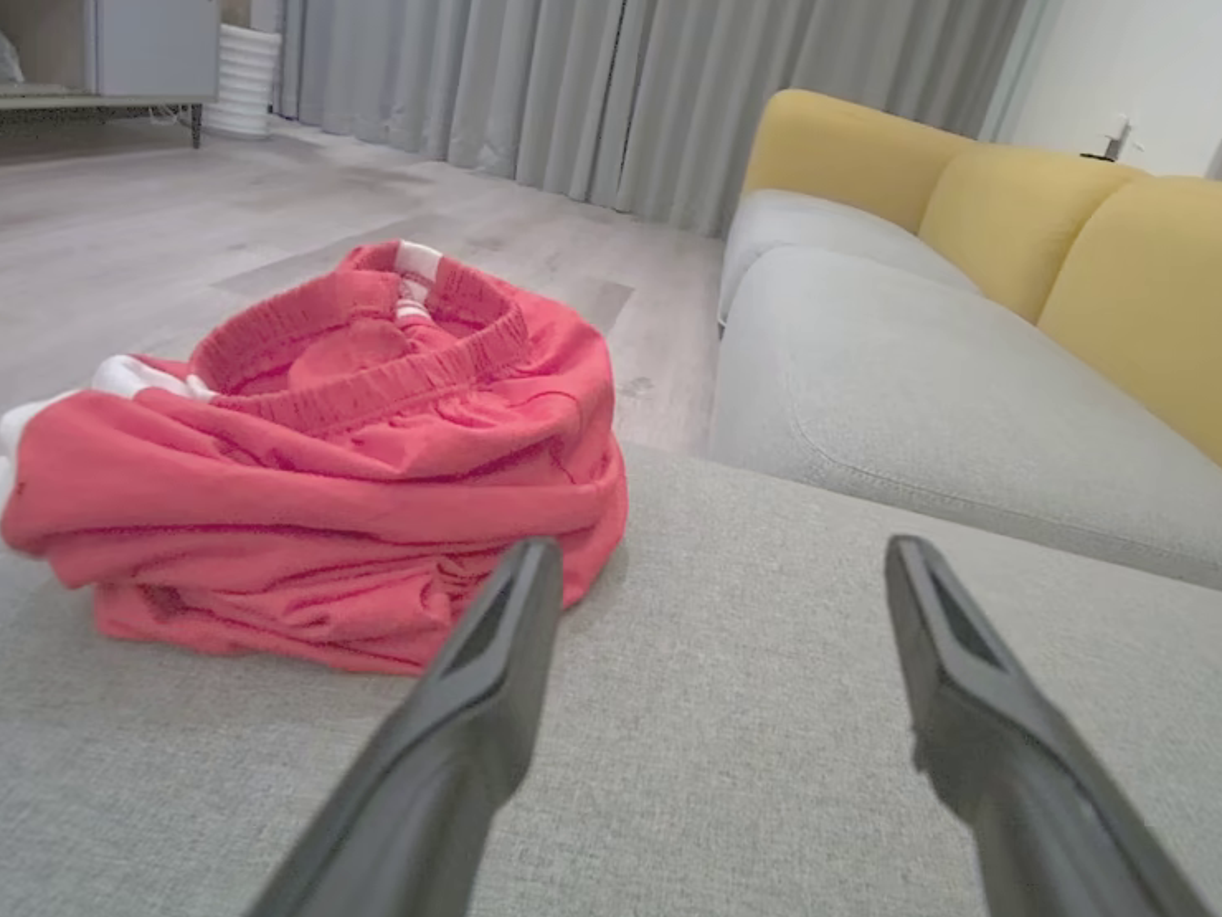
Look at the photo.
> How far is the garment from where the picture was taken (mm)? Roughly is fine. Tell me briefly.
The camera is 243 mm from the garment.
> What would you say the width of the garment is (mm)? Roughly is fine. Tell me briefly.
That'd be about 194 mm.
